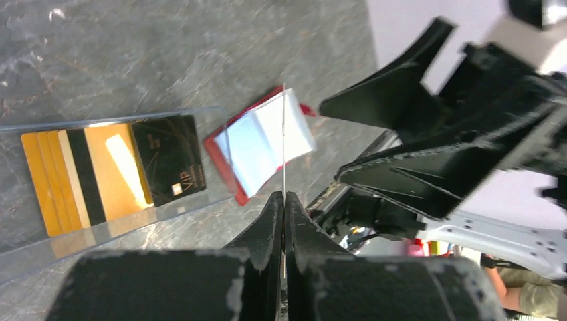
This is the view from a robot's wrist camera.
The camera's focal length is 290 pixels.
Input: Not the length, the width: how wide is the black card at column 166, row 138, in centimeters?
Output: 6.0 centimeters.
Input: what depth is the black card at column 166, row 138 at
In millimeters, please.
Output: 293 millimeters.
